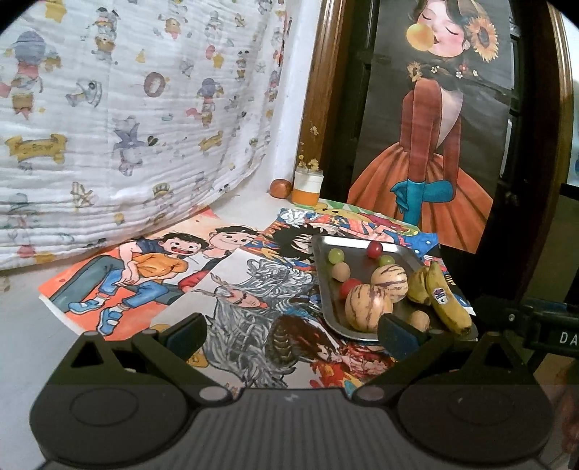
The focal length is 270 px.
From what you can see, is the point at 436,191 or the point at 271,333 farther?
the point at 436,191

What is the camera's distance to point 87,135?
7.98 inches

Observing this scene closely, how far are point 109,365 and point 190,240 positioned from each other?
14.59 inches

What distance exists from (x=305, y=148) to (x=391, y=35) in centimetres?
62.7

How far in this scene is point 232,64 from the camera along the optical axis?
0.39 meters

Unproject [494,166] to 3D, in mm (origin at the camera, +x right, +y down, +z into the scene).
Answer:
(798, -330, 792)

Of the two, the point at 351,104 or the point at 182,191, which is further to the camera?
the point at 351,104

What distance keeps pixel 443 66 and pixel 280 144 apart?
727 mm

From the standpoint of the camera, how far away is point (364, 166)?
3.161 ft

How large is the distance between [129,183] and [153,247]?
109 millimetres

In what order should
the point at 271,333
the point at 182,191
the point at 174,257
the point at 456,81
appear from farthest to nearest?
the point at 456,81 → the point at 182,191 → the point at 174,257 → the point at 271,333

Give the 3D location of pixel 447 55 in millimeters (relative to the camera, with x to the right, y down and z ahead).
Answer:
(606, -757, 700)

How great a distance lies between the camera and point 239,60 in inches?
15.69

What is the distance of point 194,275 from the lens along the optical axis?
316 mm

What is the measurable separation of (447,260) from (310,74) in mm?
875

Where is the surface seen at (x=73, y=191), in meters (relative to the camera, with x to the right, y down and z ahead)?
(-0.232, -0.063, 0.210)

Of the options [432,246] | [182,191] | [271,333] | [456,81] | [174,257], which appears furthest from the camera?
[456,81]

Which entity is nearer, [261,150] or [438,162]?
[261,150]

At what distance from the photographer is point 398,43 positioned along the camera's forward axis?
2.443 ft

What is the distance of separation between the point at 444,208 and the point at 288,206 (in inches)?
24.88

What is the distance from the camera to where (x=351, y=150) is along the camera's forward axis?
958 mm

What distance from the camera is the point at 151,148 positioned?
0.978 ft

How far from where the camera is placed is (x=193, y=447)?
0.128ft
